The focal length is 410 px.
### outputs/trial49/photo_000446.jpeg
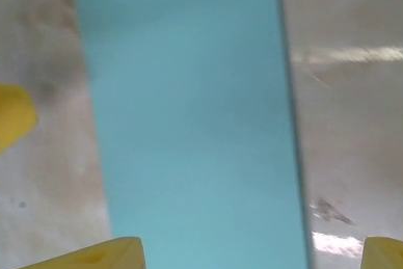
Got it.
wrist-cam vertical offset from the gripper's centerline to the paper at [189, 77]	Up 0.6 inches.
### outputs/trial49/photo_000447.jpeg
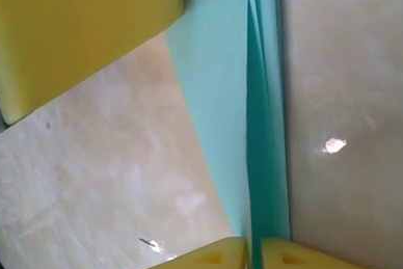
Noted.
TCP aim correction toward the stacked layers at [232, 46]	Left 0.2 inches, then up 1.8 inches.
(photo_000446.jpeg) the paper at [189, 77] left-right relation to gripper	Left.
